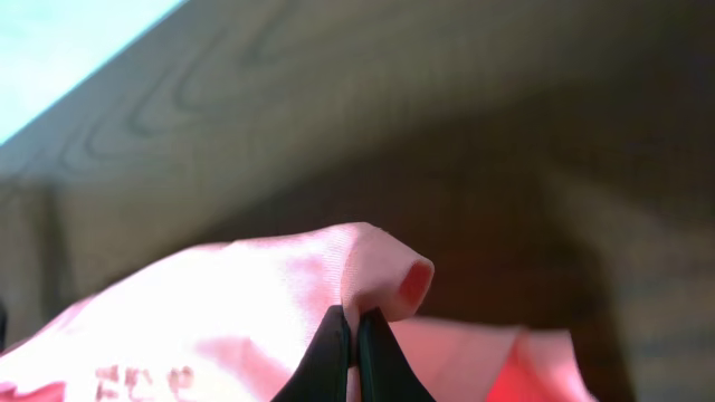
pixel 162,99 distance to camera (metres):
0.379
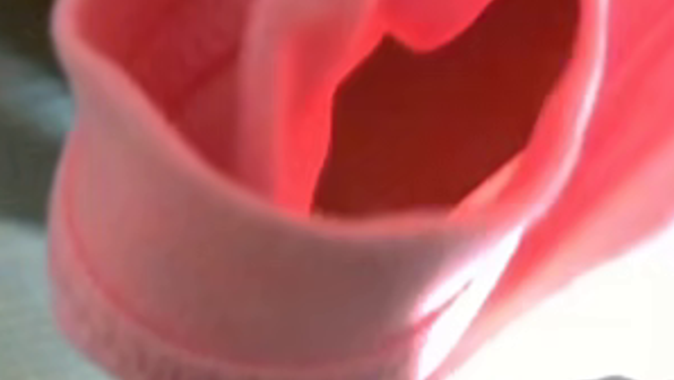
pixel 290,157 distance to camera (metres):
0.084
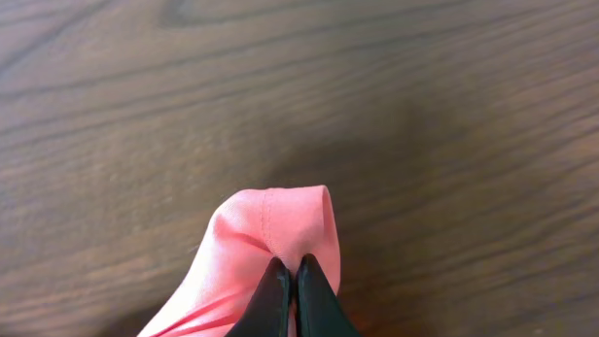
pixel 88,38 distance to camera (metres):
0.192
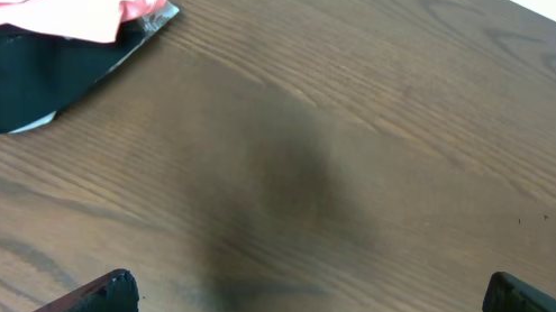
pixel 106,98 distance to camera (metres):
0.358
